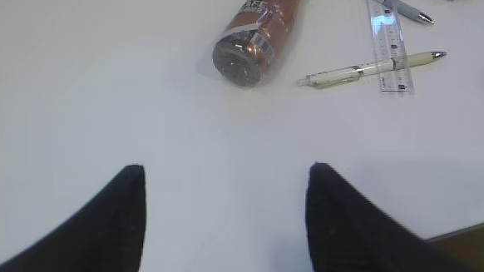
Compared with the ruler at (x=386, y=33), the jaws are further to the left in the image.
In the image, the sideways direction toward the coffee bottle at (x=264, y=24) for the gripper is right.
